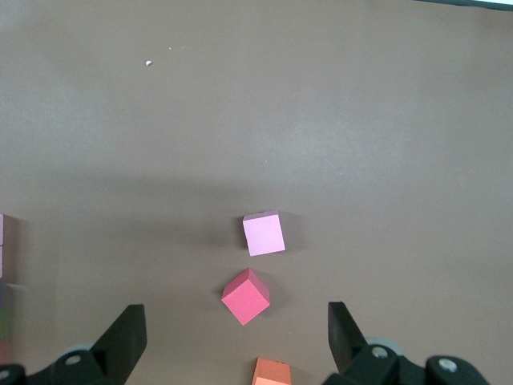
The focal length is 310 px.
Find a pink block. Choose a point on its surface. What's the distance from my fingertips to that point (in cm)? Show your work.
Where the fingertips would meet: pixel (238, 306), depth ≈ 16.4 cm
Pink block: pixel (262, 228), depth ≈ 51.0 cm
Forward = object depth - fingertip depth = 51.0 - 16.4 = 34.6 cm
Right of the fingertips ≈ 1.7 cm
Down from the fingertips ≈ -0.2 cm
Total distance = √(forward² + right² + down²) = √(34.6² + 1.7² + (-0.2)²) = 34.6 cm
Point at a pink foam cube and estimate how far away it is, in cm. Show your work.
Position in the image: (246, 294)
Edges: (233, 280), (259, 312)
Span in the image = √((259 - 233)² + (312 - 280)²) = 41 px
Physical span ≈ 6.9 cm
Depth = focal length · physical span / span in the image = 310 · 6.9 / 41 = 52.2 cm
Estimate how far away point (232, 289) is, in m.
0.53
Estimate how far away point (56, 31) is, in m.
0.54
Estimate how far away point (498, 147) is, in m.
0.54
